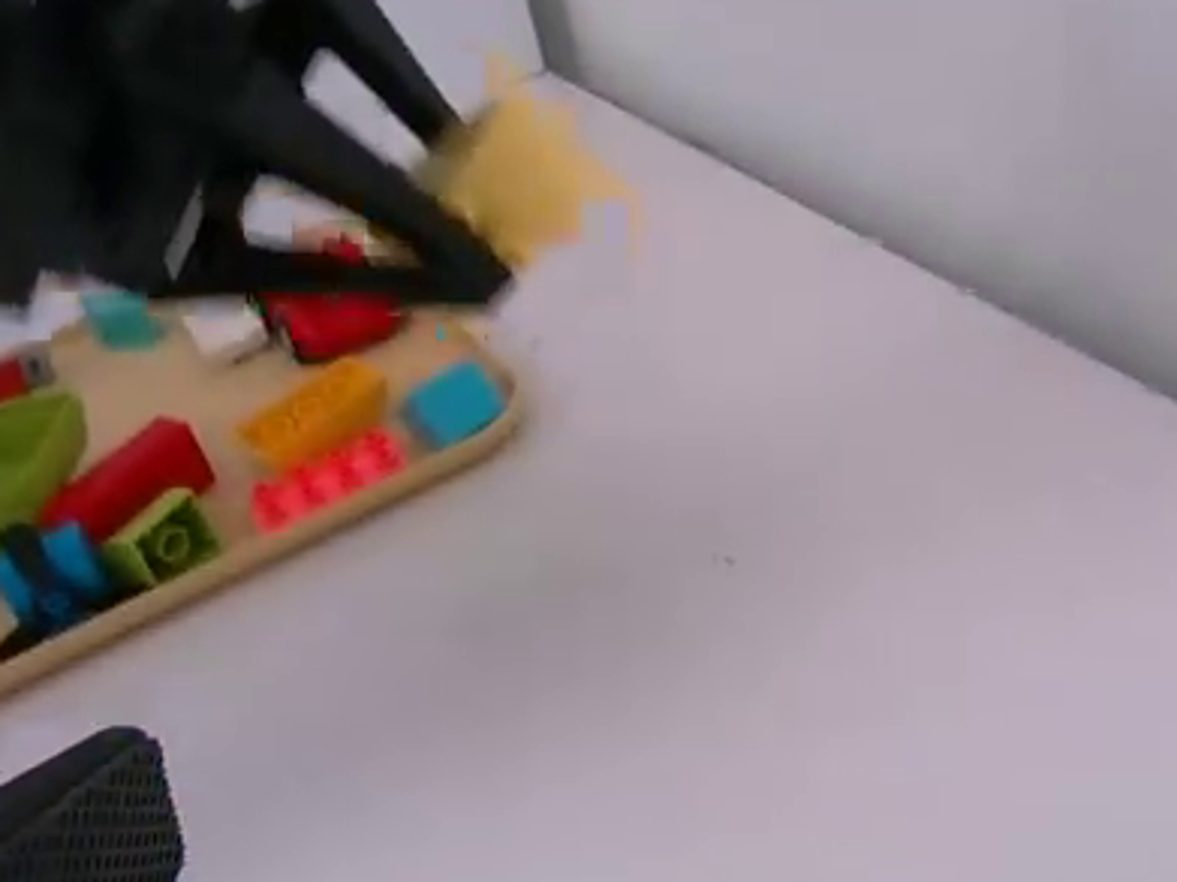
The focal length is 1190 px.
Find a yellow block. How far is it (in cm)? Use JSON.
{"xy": [335, 407], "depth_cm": 51.1}
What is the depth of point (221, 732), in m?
0.400
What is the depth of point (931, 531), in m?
0.427
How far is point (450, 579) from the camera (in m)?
0.446
